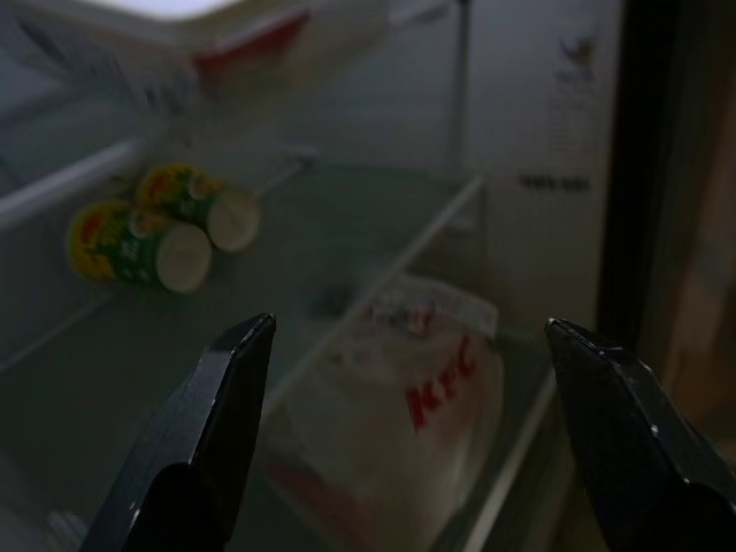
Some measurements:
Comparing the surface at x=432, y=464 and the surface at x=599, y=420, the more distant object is the surface at x=432, y=464.
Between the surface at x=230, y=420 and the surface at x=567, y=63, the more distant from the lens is the surface at x=567, y=63.
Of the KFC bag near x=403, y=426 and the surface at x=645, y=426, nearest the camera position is the surface at x=645, y=426.
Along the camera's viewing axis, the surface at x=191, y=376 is 79 mm out.
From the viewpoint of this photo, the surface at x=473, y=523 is 419 mm away.
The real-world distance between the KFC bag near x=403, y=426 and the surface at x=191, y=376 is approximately 355 mm.
